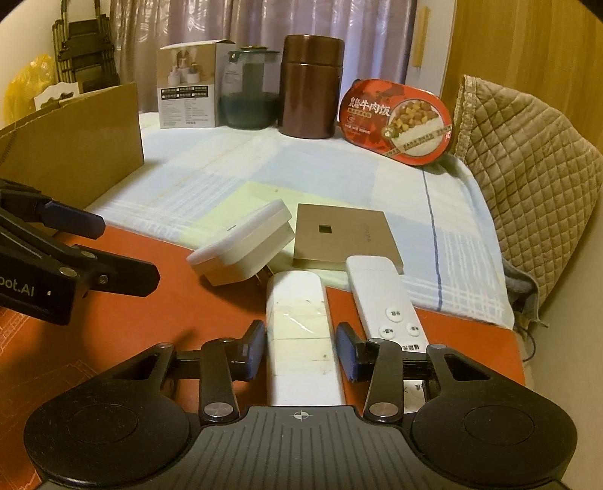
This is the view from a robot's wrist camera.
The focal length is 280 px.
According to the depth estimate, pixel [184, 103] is 46.3 centimetres from the camera.
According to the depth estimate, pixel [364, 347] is 9.7 centimetres from the camera.
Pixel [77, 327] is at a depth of 15.0 centimetres.
